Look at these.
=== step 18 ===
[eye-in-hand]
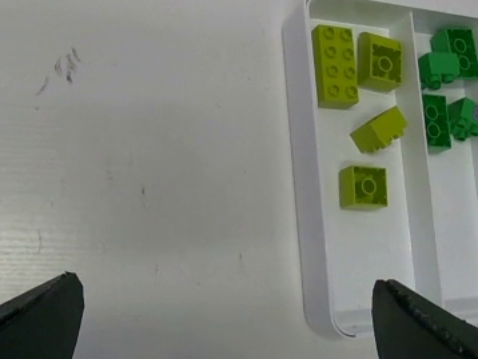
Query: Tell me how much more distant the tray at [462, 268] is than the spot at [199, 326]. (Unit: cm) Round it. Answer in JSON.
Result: {"result_cm": 8}
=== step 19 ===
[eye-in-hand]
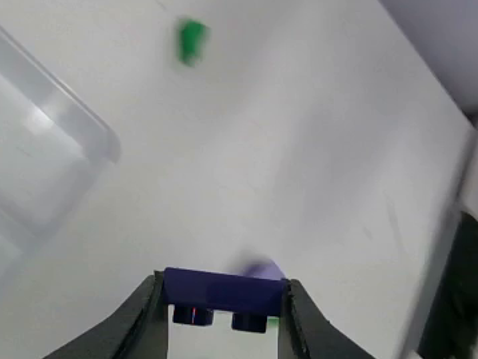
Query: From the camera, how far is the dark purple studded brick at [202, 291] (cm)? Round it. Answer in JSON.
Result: {"result_cm": 13}
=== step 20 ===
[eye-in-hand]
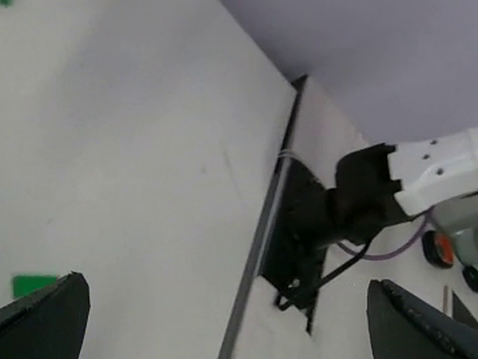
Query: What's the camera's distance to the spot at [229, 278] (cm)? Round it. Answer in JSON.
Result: {"result_cm": 53}
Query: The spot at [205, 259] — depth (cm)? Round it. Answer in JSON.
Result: {"result_cm": 52}
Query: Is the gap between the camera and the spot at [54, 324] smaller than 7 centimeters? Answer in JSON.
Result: {"result": false}
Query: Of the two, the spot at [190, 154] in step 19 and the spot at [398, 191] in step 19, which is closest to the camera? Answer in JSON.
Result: {"result": "spot at [190, 154] in step 19"}
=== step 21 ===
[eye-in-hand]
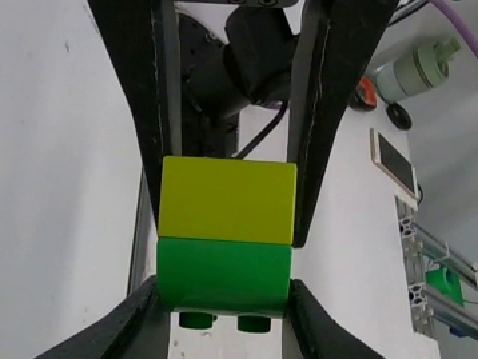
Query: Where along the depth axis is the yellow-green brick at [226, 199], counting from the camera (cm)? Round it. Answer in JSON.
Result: {"result_cm": 12}
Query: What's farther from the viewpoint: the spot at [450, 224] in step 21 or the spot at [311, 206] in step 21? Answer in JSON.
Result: {"result": "spot at [450, 224] in step 21"}
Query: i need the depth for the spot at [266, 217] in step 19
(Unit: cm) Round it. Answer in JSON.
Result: {"result_cm": 44}
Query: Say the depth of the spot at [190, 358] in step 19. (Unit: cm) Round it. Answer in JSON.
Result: {"result_cm": 9}
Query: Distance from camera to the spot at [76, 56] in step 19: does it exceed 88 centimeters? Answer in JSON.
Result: {"result": false}
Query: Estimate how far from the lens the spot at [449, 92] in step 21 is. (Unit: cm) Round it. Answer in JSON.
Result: {"result_cm": 115}
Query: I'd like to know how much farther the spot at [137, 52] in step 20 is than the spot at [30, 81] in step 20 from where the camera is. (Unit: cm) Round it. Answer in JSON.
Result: {"result_cm": 12}
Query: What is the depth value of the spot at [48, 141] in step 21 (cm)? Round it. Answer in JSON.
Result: {"result_cm": 41}
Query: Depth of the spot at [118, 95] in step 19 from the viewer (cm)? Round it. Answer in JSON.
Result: {"result_cm": 39}
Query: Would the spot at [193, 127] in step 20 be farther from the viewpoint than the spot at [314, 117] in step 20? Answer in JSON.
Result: {"result": false}
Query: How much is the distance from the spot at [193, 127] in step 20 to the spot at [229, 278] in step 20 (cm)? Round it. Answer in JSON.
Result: {"result_cm": 17}
